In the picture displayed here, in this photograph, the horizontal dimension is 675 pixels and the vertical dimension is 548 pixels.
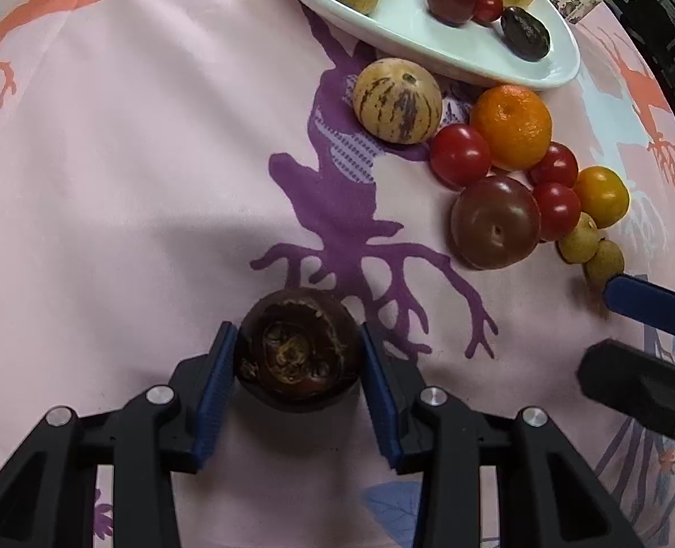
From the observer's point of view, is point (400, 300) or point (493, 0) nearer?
point (400, 300)

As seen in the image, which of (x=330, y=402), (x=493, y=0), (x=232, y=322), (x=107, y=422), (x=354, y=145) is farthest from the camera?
(x=493, y=0)

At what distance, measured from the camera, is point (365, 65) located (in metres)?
0.168

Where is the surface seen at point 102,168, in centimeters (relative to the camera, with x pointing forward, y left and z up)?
(12.6, 10.5, 4.6)

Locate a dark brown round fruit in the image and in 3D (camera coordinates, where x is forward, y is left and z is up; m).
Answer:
(299, 350), at (0.105, 0.011, -0.023)

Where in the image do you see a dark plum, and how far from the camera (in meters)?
(493, 221), 0.128 meters

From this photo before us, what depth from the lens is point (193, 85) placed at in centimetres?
14.4

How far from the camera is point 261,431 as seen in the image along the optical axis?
12.1 centimetres

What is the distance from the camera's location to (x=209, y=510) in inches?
4.25

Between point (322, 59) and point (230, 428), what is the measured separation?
0.182m

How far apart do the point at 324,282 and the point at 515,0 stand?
28.6 cm

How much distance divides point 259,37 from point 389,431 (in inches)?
7.60

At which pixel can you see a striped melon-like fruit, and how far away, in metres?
(397, 101), 0.130 metres

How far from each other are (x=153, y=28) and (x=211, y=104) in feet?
0.256

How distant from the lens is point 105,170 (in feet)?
0.414

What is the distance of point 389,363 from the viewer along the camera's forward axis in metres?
0.099

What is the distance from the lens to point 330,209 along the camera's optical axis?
0.475 feet

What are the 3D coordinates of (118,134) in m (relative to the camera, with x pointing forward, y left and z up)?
(0.131, 0.101, 0.064)

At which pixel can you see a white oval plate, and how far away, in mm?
(416, 33), 178 mm

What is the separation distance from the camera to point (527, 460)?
0.060m

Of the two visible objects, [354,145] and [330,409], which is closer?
[330,409]
